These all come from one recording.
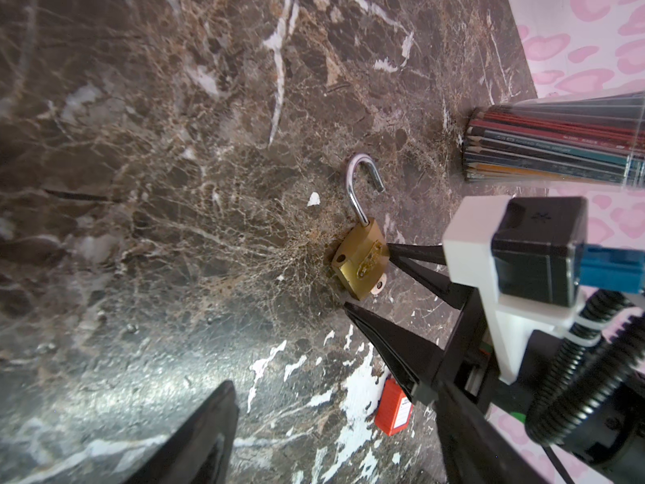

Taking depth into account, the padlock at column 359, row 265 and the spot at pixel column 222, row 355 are 10.3 centimeters apart.
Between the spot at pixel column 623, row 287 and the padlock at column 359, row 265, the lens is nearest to the spot at pixel column 623, row 287.
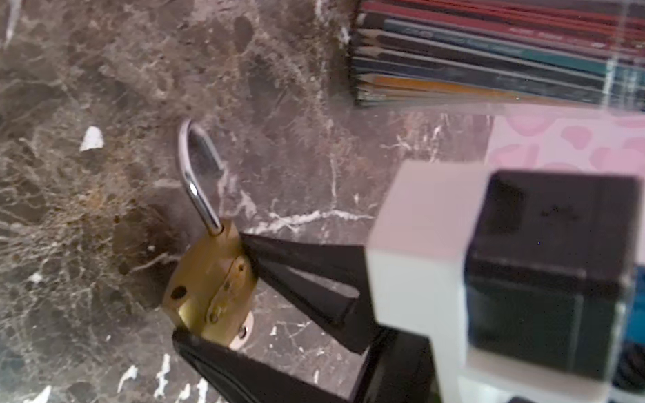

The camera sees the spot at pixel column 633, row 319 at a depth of 11.3 centimeters.
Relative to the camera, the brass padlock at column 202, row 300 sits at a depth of 18.5 centimeters.
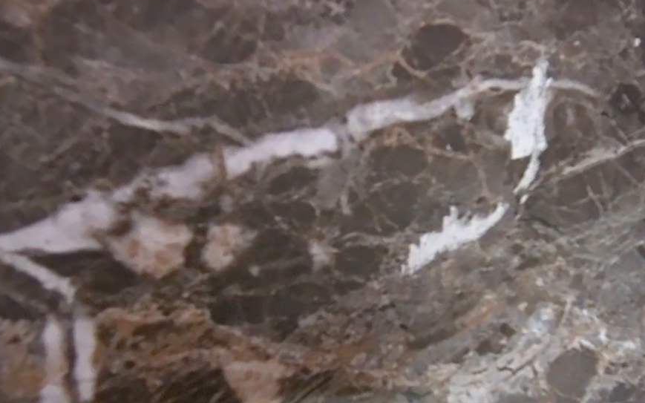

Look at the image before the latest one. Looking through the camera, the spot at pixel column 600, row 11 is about 29.0 centimeters away.
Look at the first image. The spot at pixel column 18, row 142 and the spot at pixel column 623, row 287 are 21.4 centimeters apart.
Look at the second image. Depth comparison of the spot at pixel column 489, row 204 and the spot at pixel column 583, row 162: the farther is the spot at pixel column 583, row 162.
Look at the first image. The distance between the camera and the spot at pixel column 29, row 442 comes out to 10.9 centimeters.
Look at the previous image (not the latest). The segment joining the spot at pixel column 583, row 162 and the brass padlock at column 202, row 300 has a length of 80.3 centimeters.
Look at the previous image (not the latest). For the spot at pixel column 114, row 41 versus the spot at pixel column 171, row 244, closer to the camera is the spot at pixel column 114, row 41.
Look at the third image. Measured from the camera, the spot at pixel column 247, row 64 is 10.3 centimeters away.
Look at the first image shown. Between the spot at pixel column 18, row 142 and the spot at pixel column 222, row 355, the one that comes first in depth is the spot at pixel column 18, row 142.
